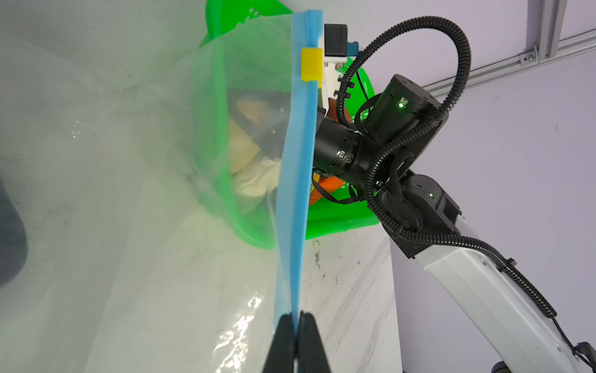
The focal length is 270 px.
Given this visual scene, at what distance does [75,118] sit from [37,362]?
0.585 ft

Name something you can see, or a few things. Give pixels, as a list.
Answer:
- light blue zipper strip (297, 210)

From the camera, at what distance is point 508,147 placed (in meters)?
0.66

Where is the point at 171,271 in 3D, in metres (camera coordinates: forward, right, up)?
(0.284, -0.131, -0.081)

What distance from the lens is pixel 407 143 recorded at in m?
0.28

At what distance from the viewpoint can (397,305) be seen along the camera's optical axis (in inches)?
30.80

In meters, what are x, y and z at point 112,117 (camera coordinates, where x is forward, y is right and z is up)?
(0.256, -0.176, 0.061)

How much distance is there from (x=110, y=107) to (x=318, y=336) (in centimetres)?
27.6

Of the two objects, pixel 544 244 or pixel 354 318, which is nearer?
pixel 354 318

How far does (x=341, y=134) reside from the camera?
302 mm

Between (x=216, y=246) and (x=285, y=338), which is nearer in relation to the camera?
(x=285, y=338)

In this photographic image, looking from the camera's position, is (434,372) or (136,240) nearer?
(136,240)

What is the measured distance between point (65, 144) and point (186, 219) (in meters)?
0.12

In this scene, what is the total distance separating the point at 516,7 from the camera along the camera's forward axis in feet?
1.59

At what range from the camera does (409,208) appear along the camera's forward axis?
0.920 feet

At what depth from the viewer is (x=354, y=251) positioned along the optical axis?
58.8cm

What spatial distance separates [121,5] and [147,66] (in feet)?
0.19

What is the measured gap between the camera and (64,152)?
22.6cm
